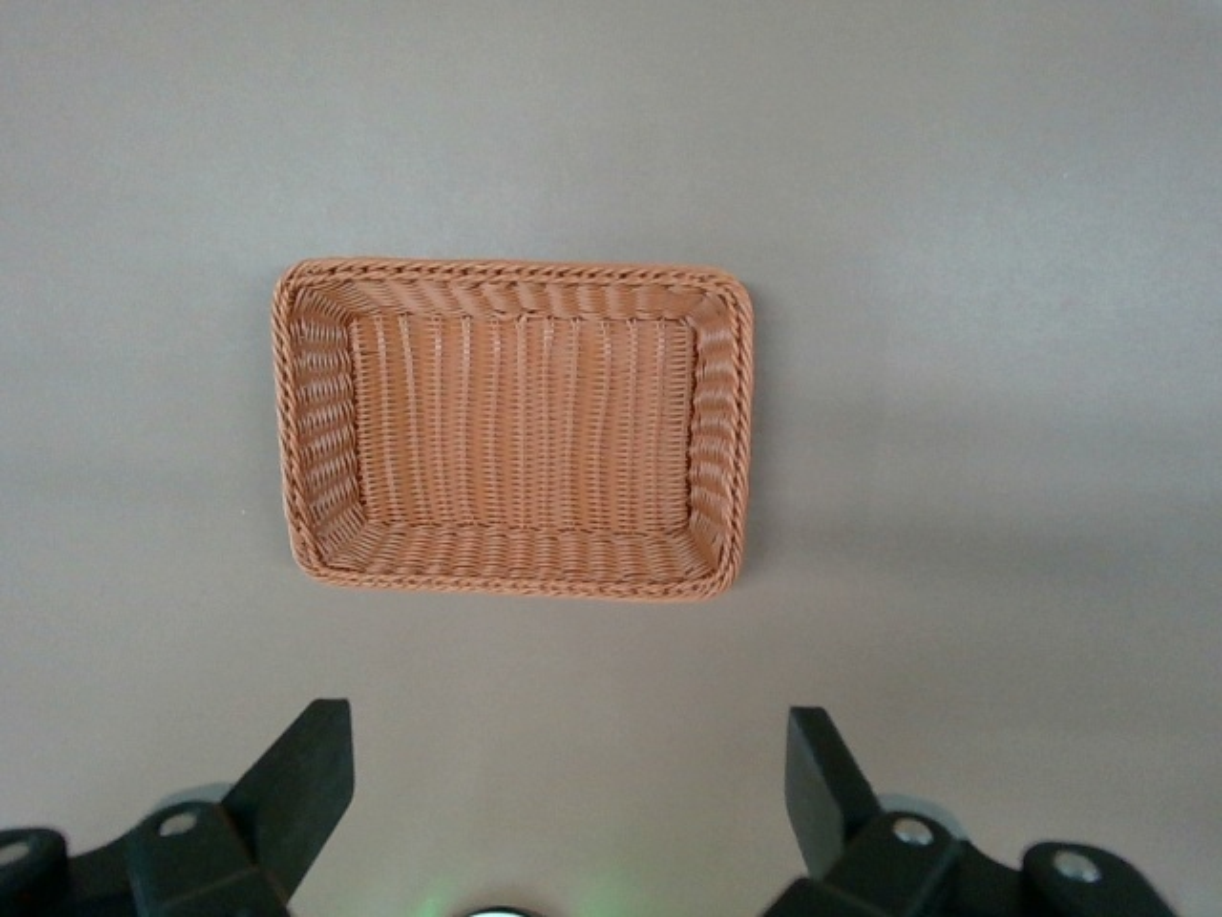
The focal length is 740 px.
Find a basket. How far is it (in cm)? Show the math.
Location: (524, 428)
Endpoints: (280, 422), (747, 436)
Span in pixels = sqrt((747 - 280)^2 + (436 - 422)^2) = 467 px
Actual span ≈ 34.4 cm
Distance = focal length * actual span / span in pixels = 740 * 34.4 / 467 = 54.5 cm
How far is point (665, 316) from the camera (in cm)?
57.1
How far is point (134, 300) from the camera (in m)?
0.588
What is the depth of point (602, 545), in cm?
60.4
